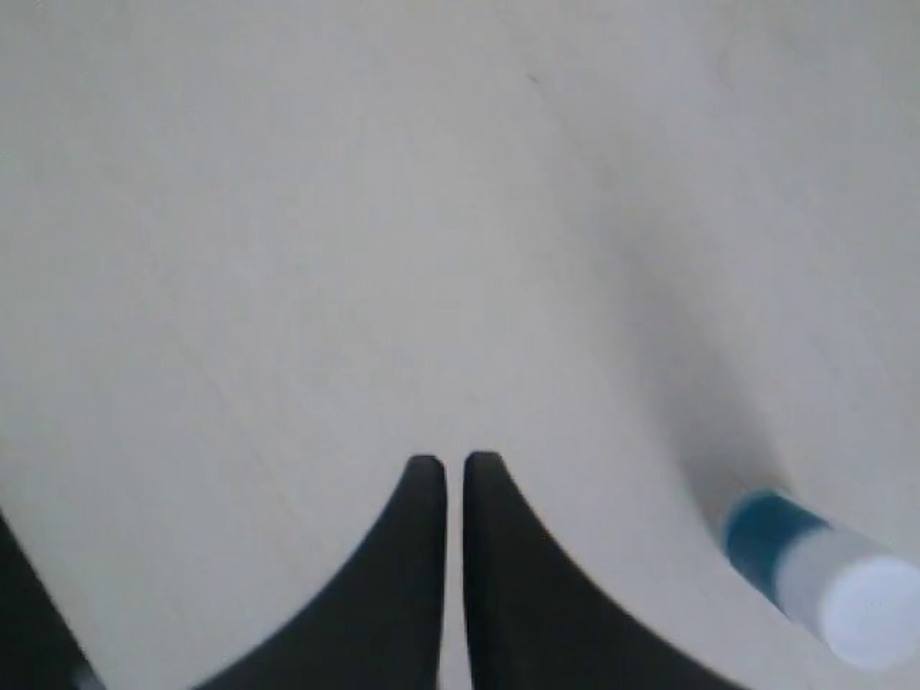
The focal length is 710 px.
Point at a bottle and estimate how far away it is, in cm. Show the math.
Pixel: (812, 568)
Opposite edges: (799, 623), (851, 530)
Size in the image = sqrt((851 - 799)^2 + (623 - 530)^2) = 107 px
Real size ≈ 3.5 cm
Depth = focal length * real size / size in the image = 710 * 3.5 / 107 = 23.2 cm
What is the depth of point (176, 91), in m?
0.26
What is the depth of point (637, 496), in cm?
27.8
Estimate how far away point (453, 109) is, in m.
0.27
